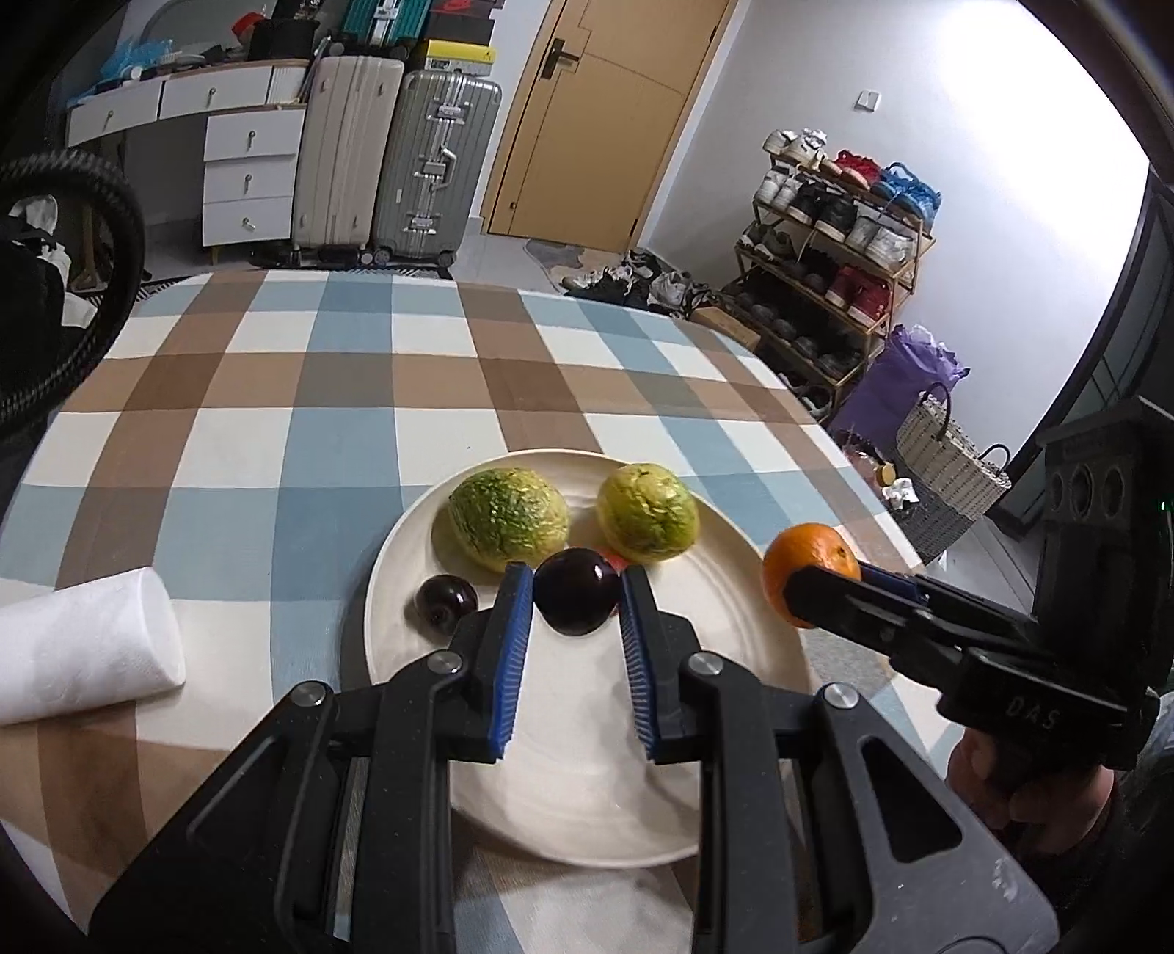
Query: In this photo, with respect to the plate located at 577,793, does the shoe rack located at 805,236 appear left or right?
Result: Right.
Query: Which way does the dark plum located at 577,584 need to move relative to the camera to reach the shoe rack located at 805,236, farther or closer?
Result: Farther.
Query: For a robot that picked up the shoe rack located at 805,236, which way would it carry it to reach the dark plum, left or right in the frame?
Result: Left.
Query: Check this for me: is the dark plum narrower than 0.05 metres?
Result: Yes.
Query: So to get the shoe rack located at 805,236 to the plate located at 577,793, are we moving it closer to the camera or farther from the camera?
Result: Closer.
Query: The shoe rack located at 805,236 is the goal: which vertical direction on screen gets the dark plum there?
Result: Up.
Query: In the image, is the dark plum up or down from the plate located at 577,793?
Result: Up.
